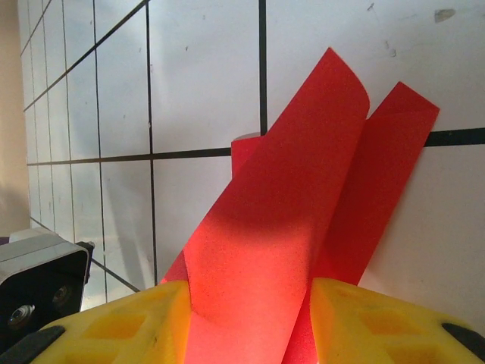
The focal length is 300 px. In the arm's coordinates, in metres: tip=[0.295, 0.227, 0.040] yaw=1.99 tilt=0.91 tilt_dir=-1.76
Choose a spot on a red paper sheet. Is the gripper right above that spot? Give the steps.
Red paper sheet: at (250, 250)
Where the gripper would land: (248, 295)
Error right in the image ≈ 0.003 m
Error up in the image ≈ 0.015 m
Image right, in the arm's axes = (cos(yaw), sin(yaw)) = (cos(1.99), sin(1.99)) = (-0.407, 0.913)
Image up, in the arm's axes = (-sin(yaw), cos(yaw)) = (-0.913, -0.407)
Move = error right × image right + error up × image up = 0.003 × (-0.407, 0.913) + 0.015 × (-0.913, -0.407) = (-0.015, -0.003) m
New position = tip + move = (0.295, 0.227) + (-0.015, -0.003) = (0.280, 0.224) m
Distance to move = √((-0.015)² + (-0.003)²) = 0.015 m
Lined up (within 0.02 m)? 0.015 < 0.02, so yes
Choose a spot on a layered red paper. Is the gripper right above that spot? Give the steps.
Layered red paper: at (301, 212)
Where the gripper would land: (248, 295)
Error right in the image ≈ 0.015 m
Error up in the image ≈ 0.026 m
Image right, in the arm's axes = (cos(yaw), sin(yaw)) = (cos(1.99), sin(1.99)) = (-0.407, 0.913)
Image up, in the arm's axes = (-sin(yaw), cos(yaw)) = (-0.913, -0.407)
Move = error right × image right + error up × image up = 0.015 × (-0.407, 0.913) + 0.026 × (-0.913, -0.407) = (-0.030, 0.003) m
New position = tip + move = (0.295, 0.227) + (-0.030, 0.003) = (0.265, 0.230) m
Distance to move = √((-0.030)² + 0.003²) = 0.030 m
Lined up (within 0.02 m)? 0.030 ≥ 0.02, so no
